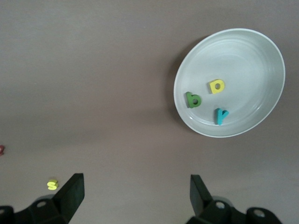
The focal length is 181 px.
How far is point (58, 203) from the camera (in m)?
0.112
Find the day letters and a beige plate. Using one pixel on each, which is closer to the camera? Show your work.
Day letters: at (217, 87), depth ≈ 33.8 cm
Beige plate: at (262, 47), depth ≈ 30.3 cm
Depths: 30.3 < 33.8
Closer: beige plate
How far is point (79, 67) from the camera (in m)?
0.323
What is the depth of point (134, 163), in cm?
40.7
